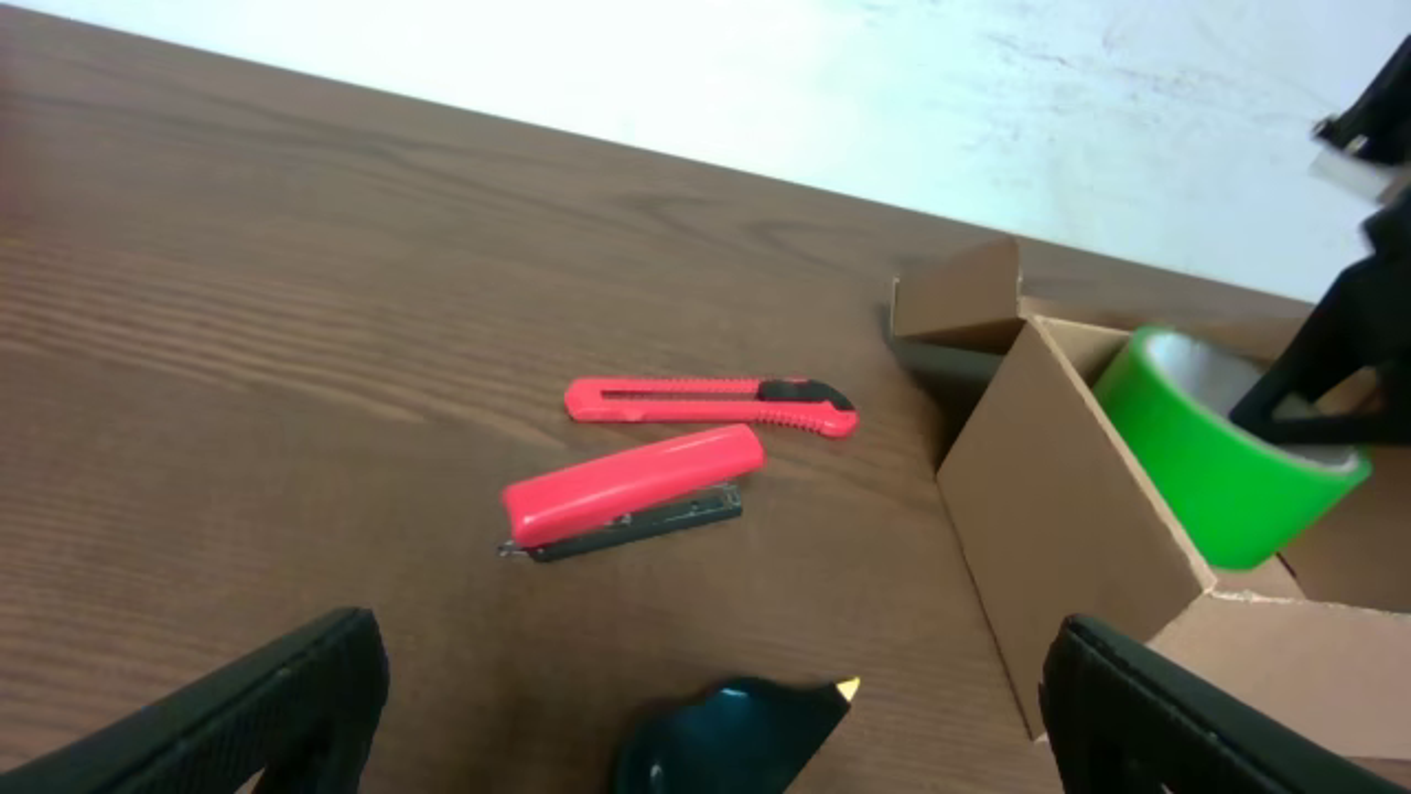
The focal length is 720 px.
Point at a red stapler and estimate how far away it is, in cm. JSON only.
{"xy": [600, 506], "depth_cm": 26.4}
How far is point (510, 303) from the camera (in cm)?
39.2
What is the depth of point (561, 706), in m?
0.23
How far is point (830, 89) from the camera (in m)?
0.55
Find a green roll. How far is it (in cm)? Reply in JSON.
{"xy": [1246, 488], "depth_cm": 24.6}
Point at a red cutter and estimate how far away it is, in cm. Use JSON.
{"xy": [801, 404], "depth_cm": 36.2}
